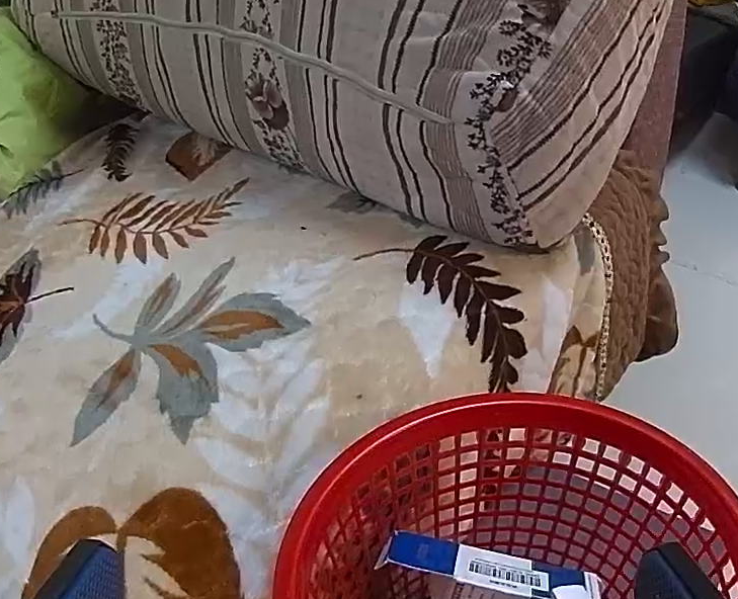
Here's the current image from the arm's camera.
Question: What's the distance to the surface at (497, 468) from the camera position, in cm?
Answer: 32.0

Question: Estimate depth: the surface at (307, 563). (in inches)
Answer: 9.3

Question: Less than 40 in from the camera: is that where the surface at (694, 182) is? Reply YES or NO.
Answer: NO.

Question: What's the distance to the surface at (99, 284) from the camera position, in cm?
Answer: 44.6

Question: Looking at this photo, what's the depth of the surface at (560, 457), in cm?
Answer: 31.1

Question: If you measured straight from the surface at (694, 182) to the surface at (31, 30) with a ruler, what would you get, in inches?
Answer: 64.4

